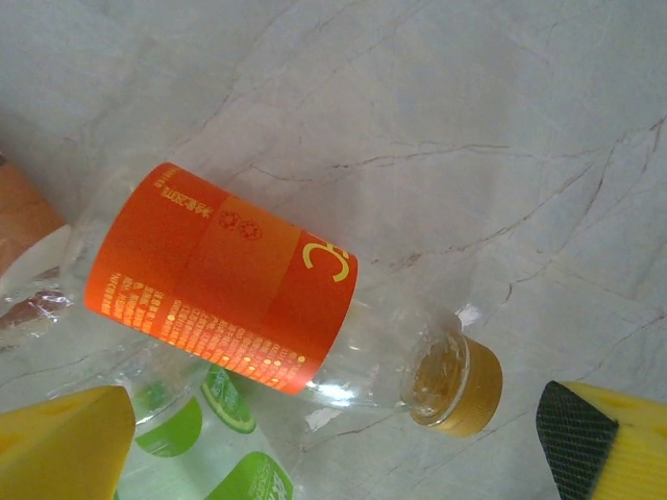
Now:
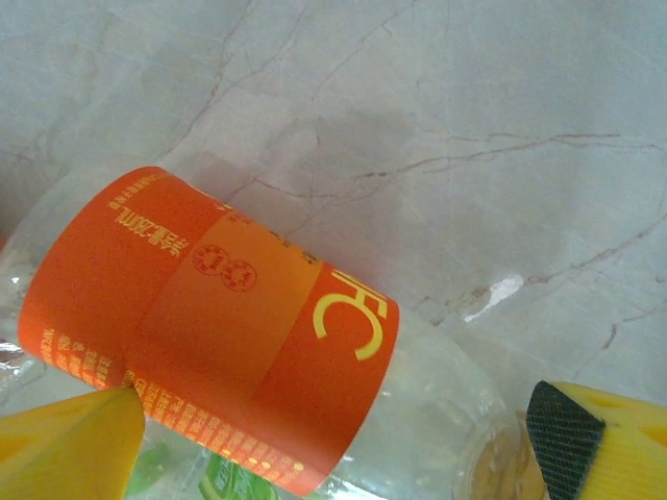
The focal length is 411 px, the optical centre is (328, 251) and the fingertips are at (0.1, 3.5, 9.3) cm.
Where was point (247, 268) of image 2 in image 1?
[254, 225]
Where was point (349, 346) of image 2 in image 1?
[328, 273]
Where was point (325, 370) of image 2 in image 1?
[315, 287]
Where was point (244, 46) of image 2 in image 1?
[250, 69]
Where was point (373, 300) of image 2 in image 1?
[339, 249]
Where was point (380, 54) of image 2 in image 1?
[347, 82]
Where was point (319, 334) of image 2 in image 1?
[308, 266]
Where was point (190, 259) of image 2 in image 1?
[216, 220]
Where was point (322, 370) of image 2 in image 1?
[313, 287]
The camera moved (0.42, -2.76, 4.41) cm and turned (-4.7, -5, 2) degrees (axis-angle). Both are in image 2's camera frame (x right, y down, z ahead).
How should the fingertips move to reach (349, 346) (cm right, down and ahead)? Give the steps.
Match in image 1: (328, 273)
Lens distortion: small
Without the rotation = (328, 273) rotated by (4.7, 5, -2) degrees = (364, 239)
Disparity in y = 239 - 346 = -107 px
Pixels from centre = 239 - 251 = -12 px
Depth = (focal length × move down - pixels from centre × move ahead) / disparity = (411 × (-2.76) - (-12) × 4.41) / (-107) = (-1134.36 - (-52.92)) / (-107) = -1081.44 / (-107) = 10.1 cm
Right of the camera = (x - centre x) × depth / focal length = (349 - 328) × 10.1 / 411 = 0.5 cm
Down from the camera = (y - centre y) × depth / focal length = (346 - 251) × 10.1 / 411 = 2.3 cm
From the fingertips = (right, down, depth) - fingertips = (0.5, 2.3, 10.1) - (0.1, 3.5, 9.3) = (0.4, -1.2, 0.8) cm
Between the fingers? maybe
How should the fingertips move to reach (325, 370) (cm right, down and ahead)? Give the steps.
Match in image 1: (315, 287)
Lens distortion: small
Without the rotation = (315, 287) rotated by (4.7, 5, -2) degrees = (352, 253)
Disparity in y = 253 - 370 = -117 px
Pixels from centre = 253 - 251 = 2 px
Depth = (focal length × move down - pixels from centre × move ahead) / disparity = (411 × (-2.76) - 2 × 4.41) / (-117) = (-1134.36 - 8.82) / (-117) = -1143.18 / (-117) = 9.8 cm
Right of the camera = (x - centre x) × depth / focal length = (325 - 328) × 9.8 / 411 = -0.1 cm
Down from the camera = (y - centre y) × depth / focal length = (370 - 251) × 9.8 / 411 = 2.8 cm
From the fingertips = (right, down, depth) - fingertips = (-0.1, 2.8, 9.8) - (0.1, 3.5, 9.3) = (-0.2, -0.7, 0.5) cm
Between the fingers? maybe
